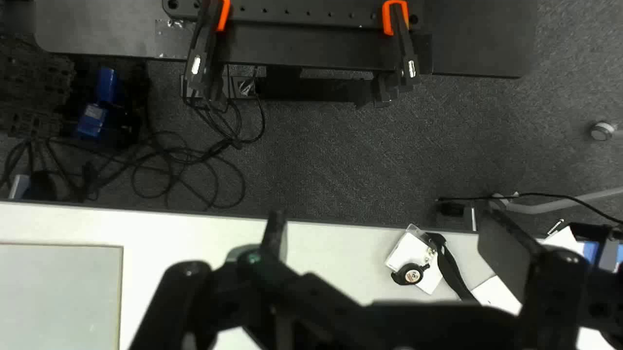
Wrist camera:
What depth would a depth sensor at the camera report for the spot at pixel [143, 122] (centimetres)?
Looks like 118.9 cm.

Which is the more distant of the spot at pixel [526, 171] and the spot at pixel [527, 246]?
The farther one is the spot at pixel [526, 171].

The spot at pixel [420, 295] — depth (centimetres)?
Estimated at 49.9 cm.

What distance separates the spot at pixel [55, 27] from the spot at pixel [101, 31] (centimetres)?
Around 5.3 cm, point to point.

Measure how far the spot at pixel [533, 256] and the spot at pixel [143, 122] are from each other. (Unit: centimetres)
That's roughly 126.0 cm.

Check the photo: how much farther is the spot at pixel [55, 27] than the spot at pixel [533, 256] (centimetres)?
That's about 30.6 cm.

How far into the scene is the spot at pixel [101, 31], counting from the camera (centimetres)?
43.3 cm from the camera.

